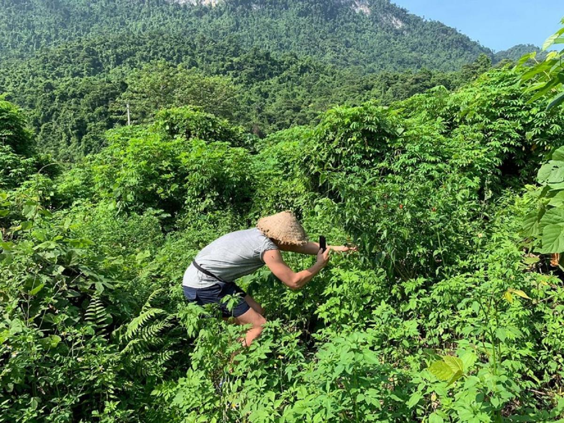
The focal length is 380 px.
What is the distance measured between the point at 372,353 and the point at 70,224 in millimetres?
2874

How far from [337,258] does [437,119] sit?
4.33 m

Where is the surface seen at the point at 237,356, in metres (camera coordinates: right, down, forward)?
(-0.24, 0.78, 2.06)

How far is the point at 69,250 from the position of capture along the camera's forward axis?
2.98 meters

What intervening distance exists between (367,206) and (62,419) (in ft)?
8.16

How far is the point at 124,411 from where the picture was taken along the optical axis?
2.30 meters

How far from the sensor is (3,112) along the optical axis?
9102 mm

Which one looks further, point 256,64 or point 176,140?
point 256,64

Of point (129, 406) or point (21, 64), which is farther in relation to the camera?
point (21, 64)

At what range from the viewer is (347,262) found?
3.34 metres

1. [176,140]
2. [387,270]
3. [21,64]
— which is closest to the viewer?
[387,270]

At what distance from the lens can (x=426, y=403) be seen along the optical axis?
2049mm

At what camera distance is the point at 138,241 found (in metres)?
4.77

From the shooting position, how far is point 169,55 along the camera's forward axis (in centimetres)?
7638

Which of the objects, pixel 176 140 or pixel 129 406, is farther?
pixel 176 140

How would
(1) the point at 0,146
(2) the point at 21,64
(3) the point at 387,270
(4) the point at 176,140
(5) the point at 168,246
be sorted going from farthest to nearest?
(2) the point at 21,64, (1) the point at 0,146, (4) the point at 176,140, (5) the point at 168,246, (3) the point at 387,270

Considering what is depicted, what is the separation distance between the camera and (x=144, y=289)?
329 cm

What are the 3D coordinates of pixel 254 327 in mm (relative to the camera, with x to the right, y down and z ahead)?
(-196, 815, 2686)

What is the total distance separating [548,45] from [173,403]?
95.4 inches

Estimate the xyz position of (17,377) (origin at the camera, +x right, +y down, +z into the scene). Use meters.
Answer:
(-1.48, 0.93, 2.15)

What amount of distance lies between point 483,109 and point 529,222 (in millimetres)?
4543

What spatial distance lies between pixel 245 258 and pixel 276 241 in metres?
0.25

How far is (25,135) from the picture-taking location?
9695mm
